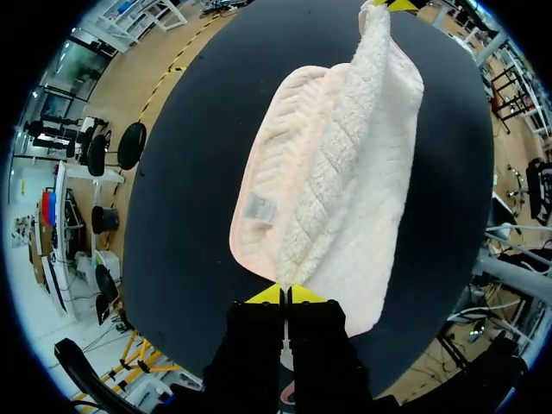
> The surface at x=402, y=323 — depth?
I'd estimate 0.209 metres.
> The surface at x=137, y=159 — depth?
I'd estimate 0.773 metres.
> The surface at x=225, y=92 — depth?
I'd estimate 0.238 metres.
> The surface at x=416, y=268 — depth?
I'd estimate 0.206 metres.
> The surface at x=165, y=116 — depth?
I'd estimate 0.257 metres.
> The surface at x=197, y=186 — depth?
I'd estimate 0.247 metres.
